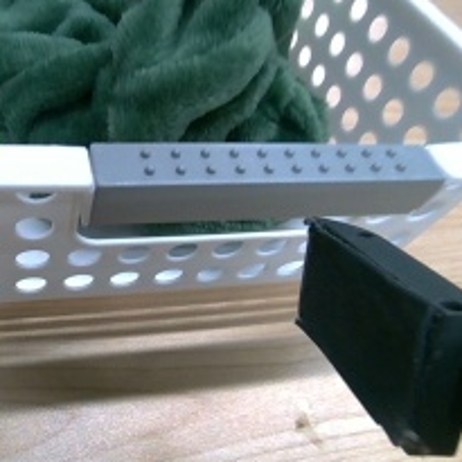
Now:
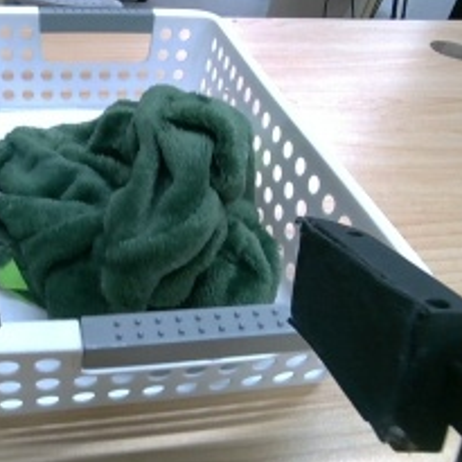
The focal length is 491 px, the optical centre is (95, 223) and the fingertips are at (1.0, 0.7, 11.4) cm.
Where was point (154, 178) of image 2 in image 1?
out of view
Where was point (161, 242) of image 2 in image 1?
[196, 65]
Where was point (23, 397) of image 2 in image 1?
[0, 278]
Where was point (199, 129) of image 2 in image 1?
out of view
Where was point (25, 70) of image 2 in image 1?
out of view
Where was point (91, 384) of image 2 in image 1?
[91, 261]
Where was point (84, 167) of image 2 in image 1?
[80, 2]
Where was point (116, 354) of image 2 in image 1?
[142, 197]
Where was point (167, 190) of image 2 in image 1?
[205, 0]
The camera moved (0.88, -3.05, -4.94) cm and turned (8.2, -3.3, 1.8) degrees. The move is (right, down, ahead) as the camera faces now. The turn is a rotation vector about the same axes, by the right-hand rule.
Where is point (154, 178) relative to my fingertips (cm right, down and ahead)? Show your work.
Match in image 1: out of view, so can't triangulate
Depth by eye ≈ 19.9 cm
Right of the camera = (x - centre x) × depth / focal length = (154 - 95) × 19.9 / 491 = 2.4 cm
Down from the camera = (y - centre y) × depth / focal length = (178 - 223) × 19.9 / 491 = -1.8 cm
Offset = (right, down, depth) - fingertips = (2.4, -1.8, 19.9) - (1.0, 0.7, 11.4) = (1.4, -2.5, 8.5) cm
Between the fingers? no
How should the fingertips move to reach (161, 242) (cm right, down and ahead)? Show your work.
Match in image 1: (196, 65)
Lens distortion: small
Without the rotation = (196, 65) rotated by (-8.2, 3.3, -1.8) degrees = (218, 135)
Parallax in y = 135 - 242 = -107 px
Pixels from centre = 135 - 223 = -88 px
Depth = (focal length × move down - pixels from centre × move ahead) / parallax = (491 × (-3.05) - (-88) × (-4.94)) / (-107) = (-1497.55 - 434.72) / (-107) = -1932.27 / (-107) = 18.1 cm
Right of the camera = (x - centre x) × depth / focal length = (161 - 95) × 18.1 / 491 = 2.4 cm
Down from the camera = (y - centre y) × depth / focal length = (242 - 223) × 18.1 / 491 = 0.7 cm
Offset = (right, down, depth) - fingertips = (2.4, 0.7, 18.1) - (1.0, 0.7, 11.4) = (1.4, 0.0, 6.7) cm
Between the fingers? no
